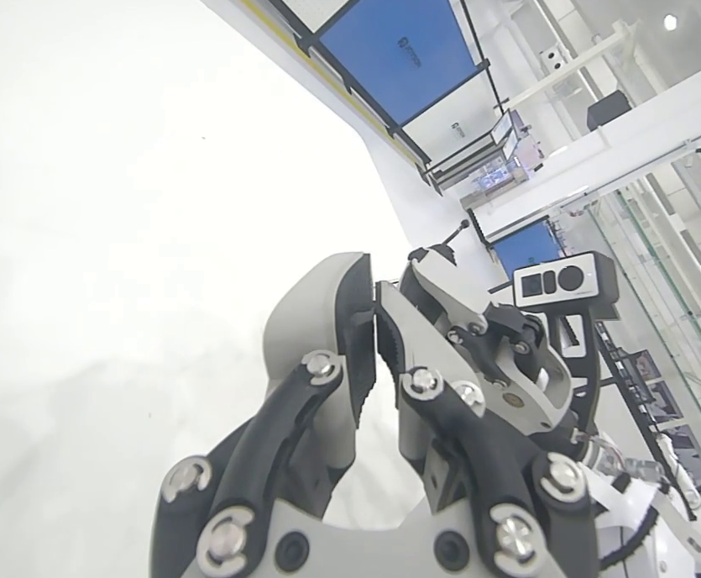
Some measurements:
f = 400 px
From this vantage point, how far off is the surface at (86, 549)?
Looks like 0.16 m.
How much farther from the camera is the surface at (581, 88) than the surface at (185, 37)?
Estimated 3.43 m.
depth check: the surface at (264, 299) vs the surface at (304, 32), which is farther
The surface at (304, 32).
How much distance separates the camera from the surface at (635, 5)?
Roughly 3.30 m from the viewpoint.
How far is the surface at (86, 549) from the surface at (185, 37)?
approx 0.43 m
